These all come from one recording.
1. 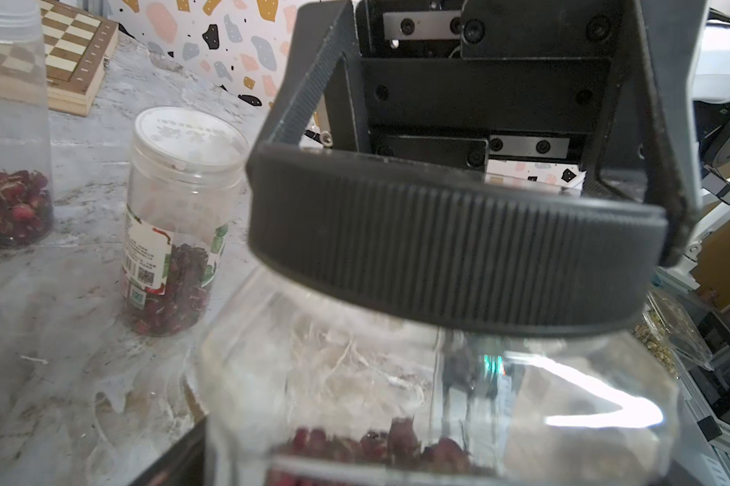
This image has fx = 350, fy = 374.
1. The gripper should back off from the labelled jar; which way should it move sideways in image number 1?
right
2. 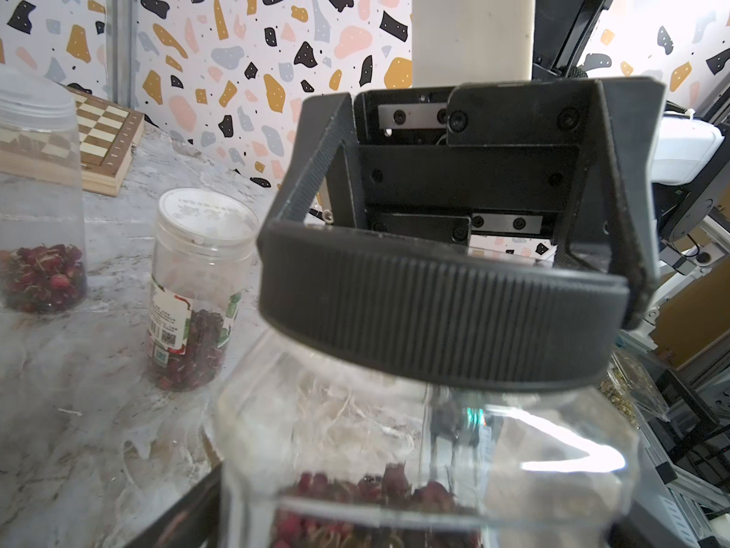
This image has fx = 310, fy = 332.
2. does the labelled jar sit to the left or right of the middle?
left
